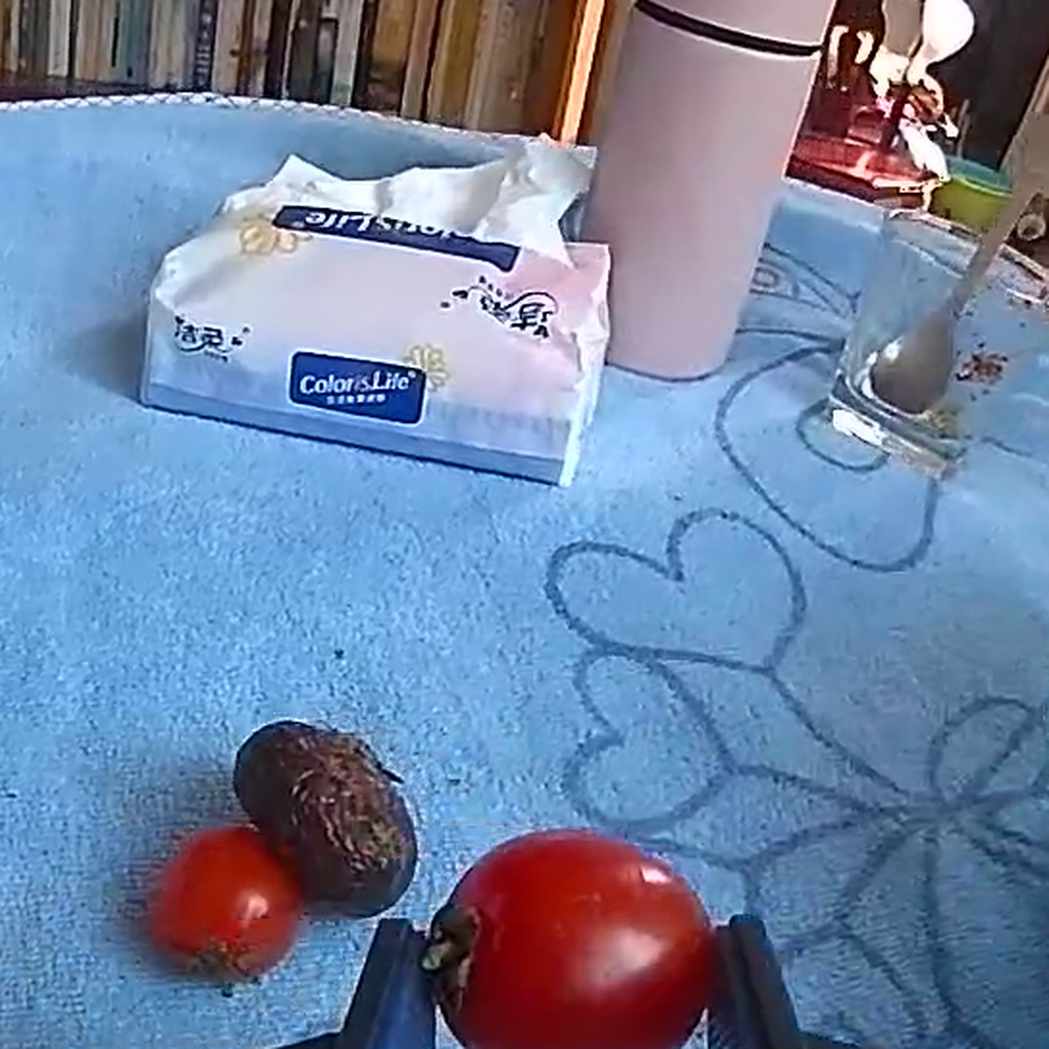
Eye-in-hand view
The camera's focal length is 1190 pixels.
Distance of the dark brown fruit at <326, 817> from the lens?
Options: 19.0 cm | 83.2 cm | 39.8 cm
19.0 cm

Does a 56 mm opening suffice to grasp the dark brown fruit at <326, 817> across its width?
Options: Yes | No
Yes

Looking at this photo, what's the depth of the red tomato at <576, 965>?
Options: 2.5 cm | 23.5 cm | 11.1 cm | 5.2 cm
11.1 cm

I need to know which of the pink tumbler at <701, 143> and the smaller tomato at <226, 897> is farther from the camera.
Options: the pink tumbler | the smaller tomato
the pink tumbler

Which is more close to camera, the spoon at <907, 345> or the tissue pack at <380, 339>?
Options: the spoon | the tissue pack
the tissue pack

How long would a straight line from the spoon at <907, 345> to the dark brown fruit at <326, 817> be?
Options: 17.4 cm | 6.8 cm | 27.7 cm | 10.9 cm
27.7 cm

